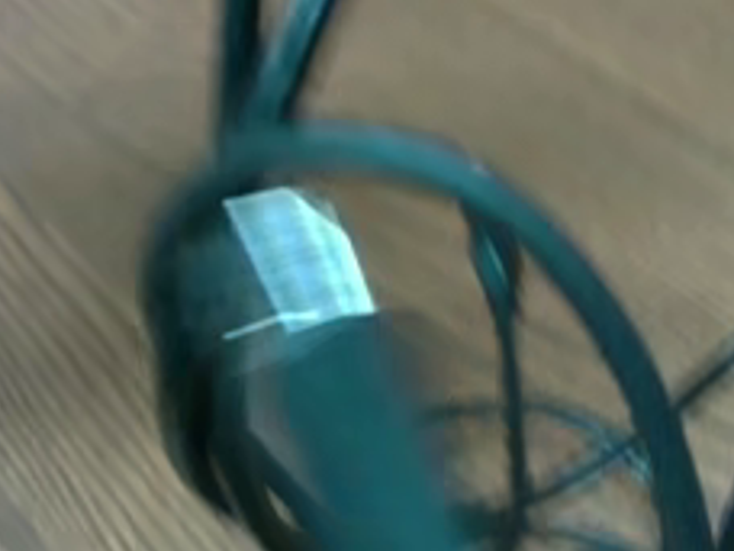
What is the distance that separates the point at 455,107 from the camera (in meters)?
0.442

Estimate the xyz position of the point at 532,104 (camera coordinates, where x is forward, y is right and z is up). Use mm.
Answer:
(436, 70, 70)

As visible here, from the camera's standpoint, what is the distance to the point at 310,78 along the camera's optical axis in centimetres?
45.8

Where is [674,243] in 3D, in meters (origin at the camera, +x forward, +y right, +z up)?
(0.379, 0.114, 0.012)

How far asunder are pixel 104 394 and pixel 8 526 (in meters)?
0.054

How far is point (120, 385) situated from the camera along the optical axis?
1.254 ft

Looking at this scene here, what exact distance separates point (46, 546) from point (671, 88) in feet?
0.962

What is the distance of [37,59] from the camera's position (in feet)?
1.661

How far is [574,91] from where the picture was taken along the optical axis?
1.437ft

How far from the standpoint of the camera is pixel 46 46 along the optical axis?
1.674 ft

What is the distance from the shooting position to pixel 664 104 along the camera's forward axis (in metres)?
0.424

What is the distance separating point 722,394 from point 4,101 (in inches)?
13.11

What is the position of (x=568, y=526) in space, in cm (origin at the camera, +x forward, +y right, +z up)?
(31.7, 6.3, -7.8)

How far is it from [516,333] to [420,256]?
53mm

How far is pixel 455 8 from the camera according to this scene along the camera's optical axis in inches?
19.02

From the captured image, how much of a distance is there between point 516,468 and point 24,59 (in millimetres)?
310

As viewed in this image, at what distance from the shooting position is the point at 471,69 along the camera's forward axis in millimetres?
457

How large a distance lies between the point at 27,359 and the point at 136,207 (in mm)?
76
